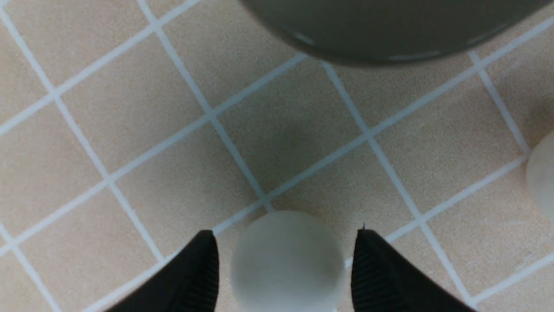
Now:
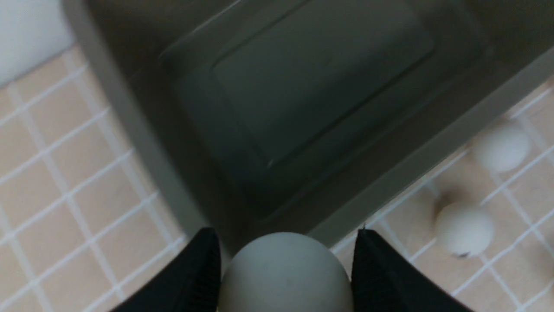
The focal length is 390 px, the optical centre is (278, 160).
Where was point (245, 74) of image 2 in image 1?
out of view
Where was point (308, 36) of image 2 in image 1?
out of view
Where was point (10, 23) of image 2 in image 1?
out of view
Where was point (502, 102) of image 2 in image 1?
out of view
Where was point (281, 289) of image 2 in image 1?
moved
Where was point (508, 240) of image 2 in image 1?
out of view
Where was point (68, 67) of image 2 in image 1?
out of view
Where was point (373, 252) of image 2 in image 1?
on the gripper
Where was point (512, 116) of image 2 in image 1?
out of view
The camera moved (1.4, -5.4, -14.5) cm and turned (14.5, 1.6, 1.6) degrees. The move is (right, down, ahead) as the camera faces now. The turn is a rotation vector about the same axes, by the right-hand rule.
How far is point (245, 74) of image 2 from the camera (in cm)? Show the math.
Match in image 1: out of view, so can't triangulate
Depth ~ 31.6 cm
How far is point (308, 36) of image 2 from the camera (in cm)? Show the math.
Match in image 1: out of view, so can't triangulate
Depth ~ 32.0 cm
